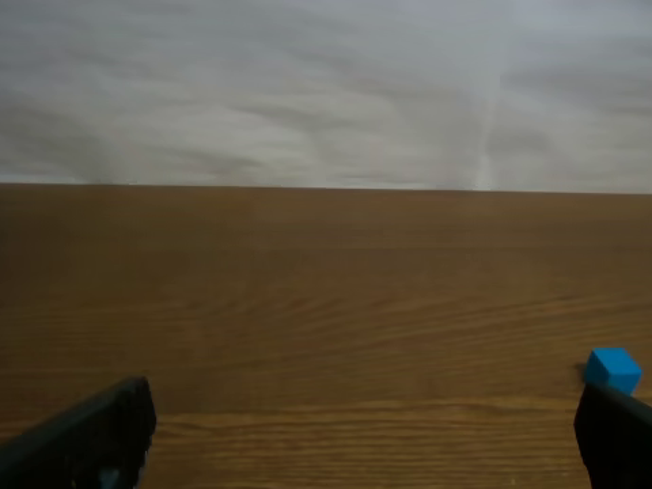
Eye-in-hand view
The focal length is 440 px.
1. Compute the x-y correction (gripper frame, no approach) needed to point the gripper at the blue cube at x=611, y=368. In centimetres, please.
Right 17.3 centimetres, down 15.0 centimetres
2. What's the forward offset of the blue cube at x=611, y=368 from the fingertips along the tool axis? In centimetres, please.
18.7 centimetres
